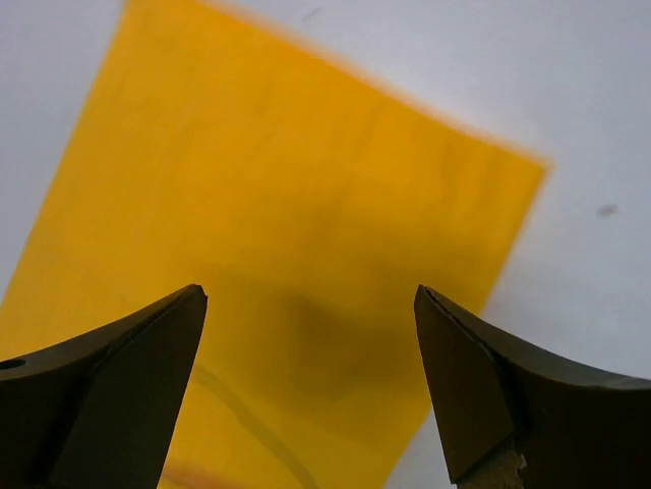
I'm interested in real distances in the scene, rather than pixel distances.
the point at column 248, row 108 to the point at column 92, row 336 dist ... 7.3 inches
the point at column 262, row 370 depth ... 10.3 inches
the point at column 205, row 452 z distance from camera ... 10.9 inches
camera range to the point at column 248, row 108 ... 9.6 inches
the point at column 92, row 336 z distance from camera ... 3.7 inches
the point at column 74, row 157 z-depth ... 10.4 inches
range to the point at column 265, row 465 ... 10.7 inches
